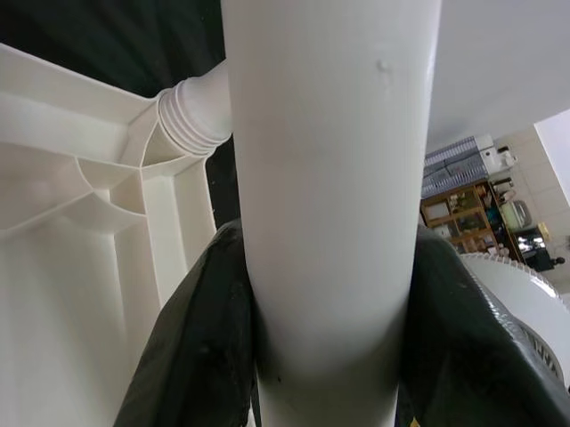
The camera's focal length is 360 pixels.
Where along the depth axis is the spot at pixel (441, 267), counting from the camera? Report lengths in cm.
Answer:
6 centimeters
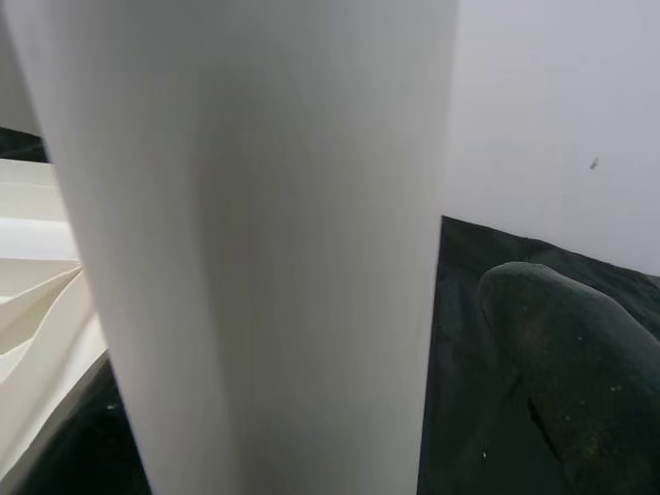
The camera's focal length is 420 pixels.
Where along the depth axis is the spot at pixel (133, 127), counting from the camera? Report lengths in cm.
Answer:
7 centimeters
